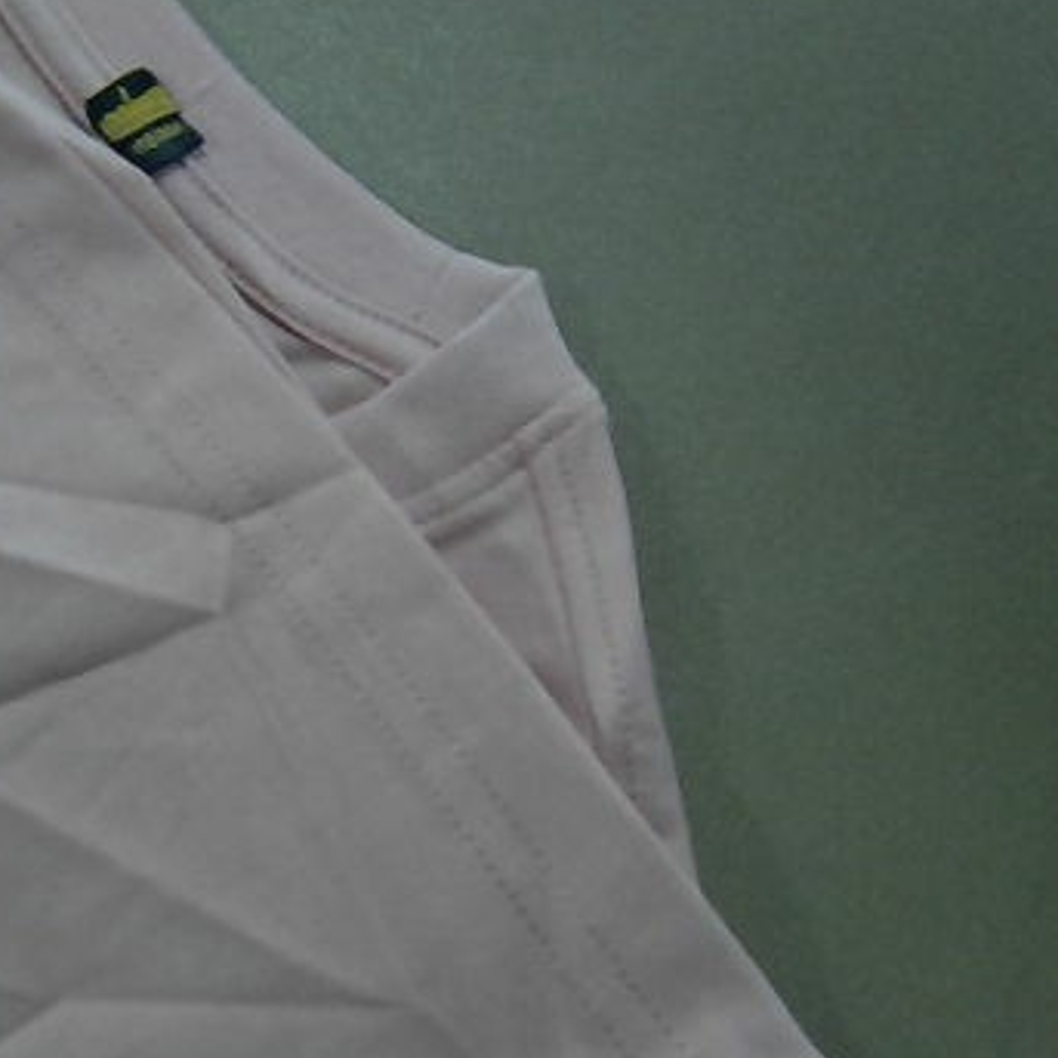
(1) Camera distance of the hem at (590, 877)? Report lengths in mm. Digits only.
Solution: 182
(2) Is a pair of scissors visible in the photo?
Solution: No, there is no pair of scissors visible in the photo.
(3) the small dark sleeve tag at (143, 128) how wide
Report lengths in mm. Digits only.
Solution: 12
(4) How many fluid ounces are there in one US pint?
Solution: There are 16 US fluid ounces in one US pint.
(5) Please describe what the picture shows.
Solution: The picture shows a pale, pinkish-grey garment with stitched seams and a small dark and yellow tag, lying folded on a plain green surface.
